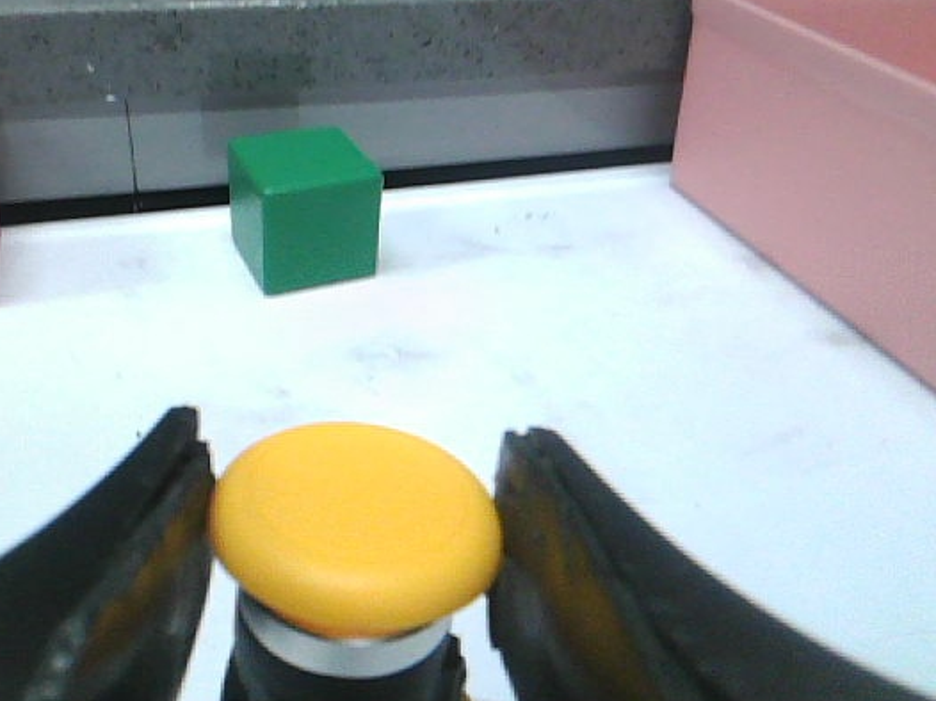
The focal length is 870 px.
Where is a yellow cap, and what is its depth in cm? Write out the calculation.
Position in the image: (353, 527)
Edge pixels: (210, 531), (499, 531)
Span in the image = 499 − 210 = 289 px
Real span ≈ 3.5 cm
Depth = focal length × real span / span in the image = 870 × 3.5 / 289 = 10.5 cm
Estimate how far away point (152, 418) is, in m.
0.285
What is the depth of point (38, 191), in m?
0.389
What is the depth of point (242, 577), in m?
0.099
